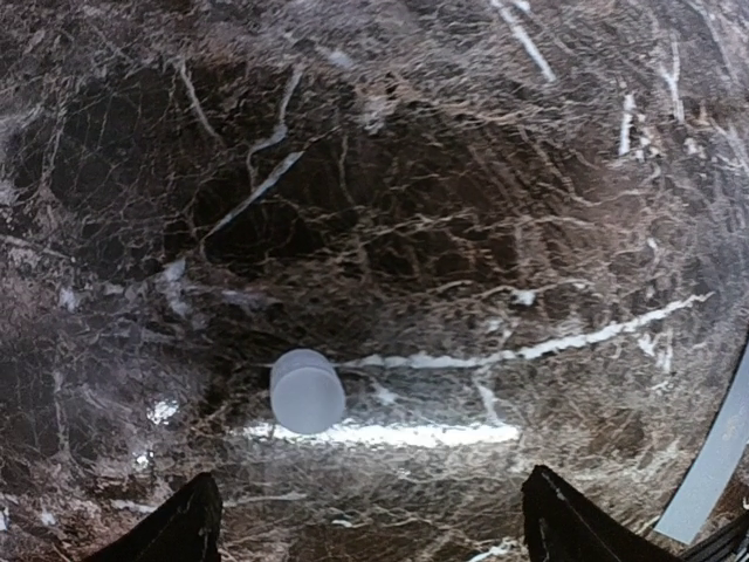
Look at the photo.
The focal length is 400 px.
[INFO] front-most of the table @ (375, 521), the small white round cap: small white round cap
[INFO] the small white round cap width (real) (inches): 0.9
